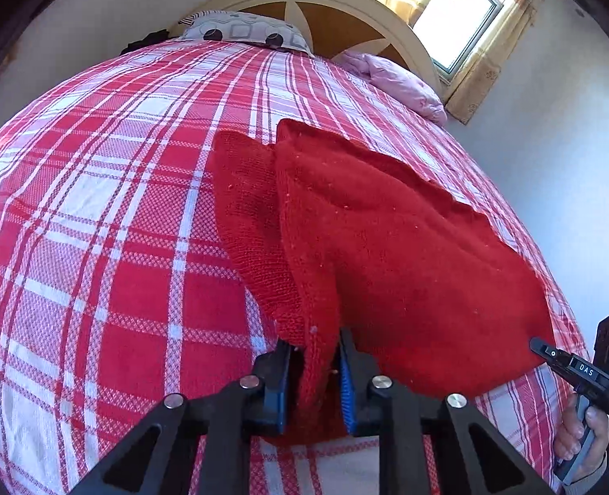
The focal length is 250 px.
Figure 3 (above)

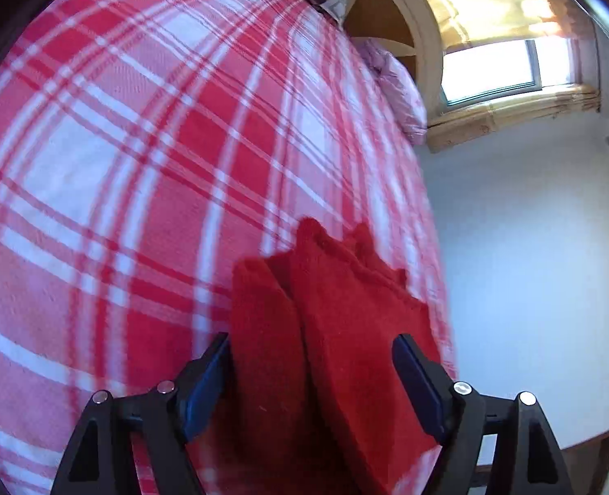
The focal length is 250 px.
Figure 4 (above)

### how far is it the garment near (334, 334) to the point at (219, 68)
23.1 cm

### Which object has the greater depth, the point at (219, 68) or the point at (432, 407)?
the point at (219, 68)

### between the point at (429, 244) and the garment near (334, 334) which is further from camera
the point at (429, 244)

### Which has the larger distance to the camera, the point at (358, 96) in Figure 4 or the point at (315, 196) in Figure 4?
the point at (358, 96) in Figure 4

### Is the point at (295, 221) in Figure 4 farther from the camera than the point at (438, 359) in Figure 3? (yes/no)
yes

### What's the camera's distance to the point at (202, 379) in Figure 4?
7.3 cm

